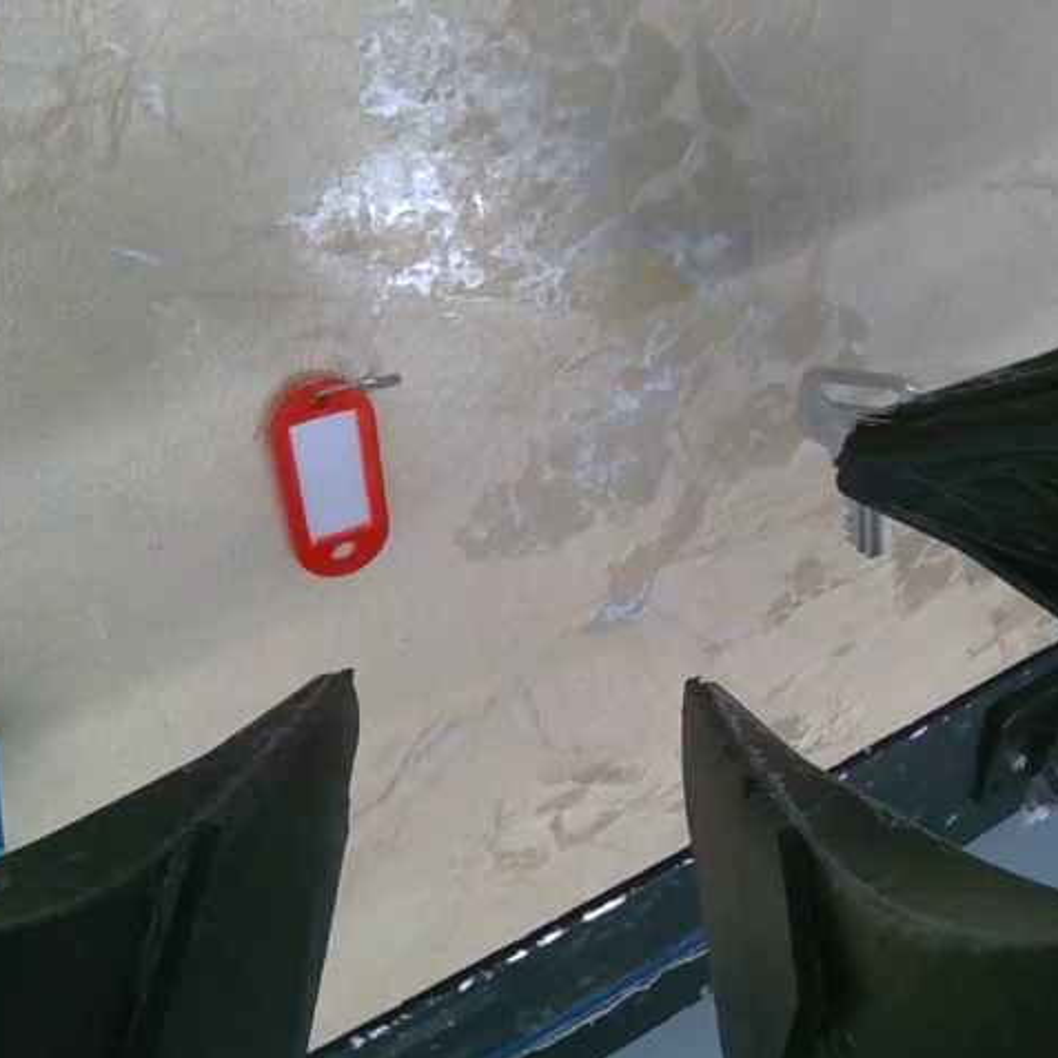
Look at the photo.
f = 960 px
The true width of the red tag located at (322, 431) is 2 cm.
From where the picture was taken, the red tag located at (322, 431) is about 19 cm away.
